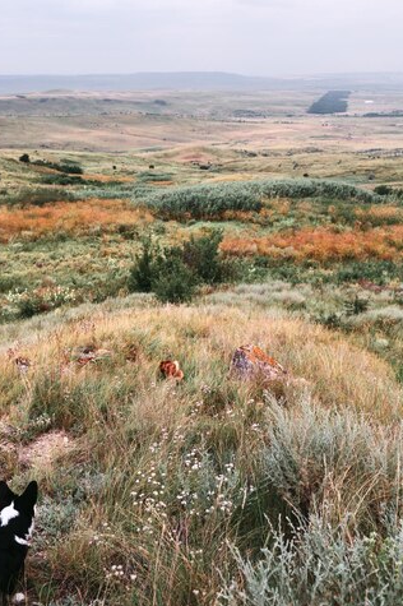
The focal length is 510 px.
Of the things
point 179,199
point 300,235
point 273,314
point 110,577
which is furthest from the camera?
point 179,199

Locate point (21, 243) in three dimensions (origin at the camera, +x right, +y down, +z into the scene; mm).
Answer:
(-6976, -2304, 19686)

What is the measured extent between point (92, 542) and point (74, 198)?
29.7 m

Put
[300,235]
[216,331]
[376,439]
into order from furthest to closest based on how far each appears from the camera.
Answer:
[300,235], [216,331], [376,439]

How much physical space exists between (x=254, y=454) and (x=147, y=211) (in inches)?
916

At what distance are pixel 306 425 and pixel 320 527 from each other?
3.96 ft

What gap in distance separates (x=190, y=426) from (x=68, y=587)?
5.45 feet

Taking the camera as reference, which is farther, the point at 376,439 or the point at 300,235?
the point at 300,235

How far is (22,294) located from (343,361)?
31.2ft

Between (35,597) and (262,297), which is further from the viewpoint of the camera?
(262,297)

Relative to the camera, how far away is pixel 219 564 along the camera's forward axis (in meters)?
2.21

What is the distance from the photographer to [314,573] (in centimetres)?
183

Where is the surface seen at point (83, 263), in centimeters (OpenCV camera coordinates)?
(-375, -125, 1619)

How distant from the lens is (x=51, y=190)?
110 ft

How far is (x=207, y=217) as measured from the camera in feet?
83.8

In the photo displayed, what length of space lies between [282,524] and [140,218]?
851 inches

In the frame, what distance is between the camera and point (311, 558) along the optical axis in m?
1.88

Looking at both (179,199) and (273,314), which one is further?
(179,199)

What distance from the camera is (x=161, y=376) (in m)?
5.30

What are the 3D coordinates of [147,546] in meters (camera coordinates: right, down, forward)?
(-0.26, 1.19, 2.40)

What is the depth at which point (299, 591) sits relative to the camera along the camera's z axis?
1.80 meters

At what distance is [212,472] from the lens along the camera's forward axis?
3.14m

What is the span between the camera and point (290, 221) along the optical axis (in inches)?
952
